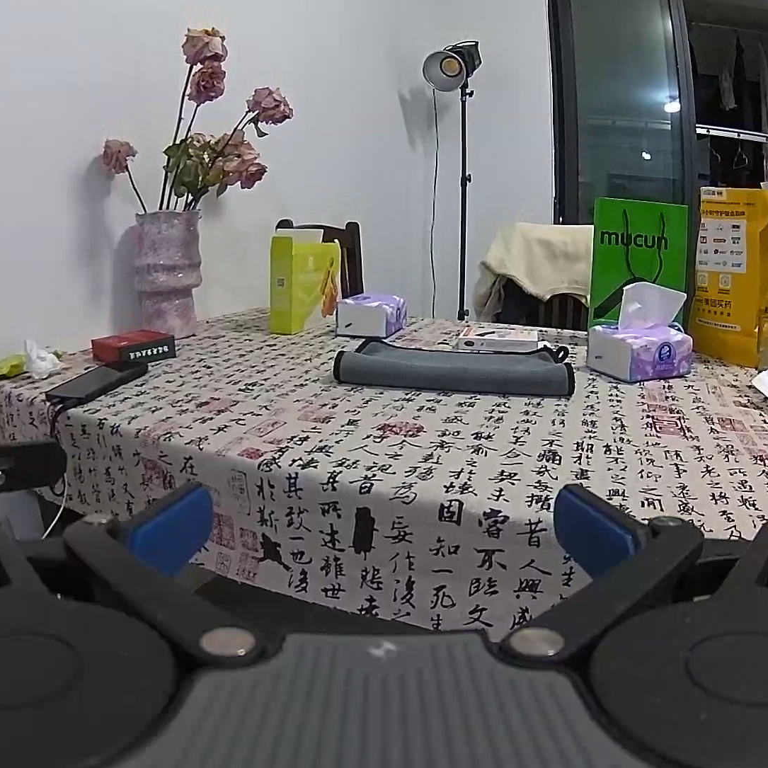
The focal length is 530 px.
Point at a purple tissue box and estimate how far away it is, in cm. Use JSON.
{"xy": [652, 352], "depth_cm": 66.8}
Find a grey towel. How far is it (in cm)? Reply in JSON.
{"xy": [539, 371], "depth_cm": 61.7}
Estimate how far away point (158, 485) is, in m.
0.490
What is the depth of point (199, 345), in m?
0.883
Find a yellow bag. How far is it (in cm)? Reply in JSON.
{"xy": [743, 260], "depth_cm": 74.8}
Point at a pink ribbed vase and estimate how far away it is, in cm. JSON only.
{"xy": [169, 263], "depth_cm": 90.0}
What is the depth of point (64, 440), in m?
0.547
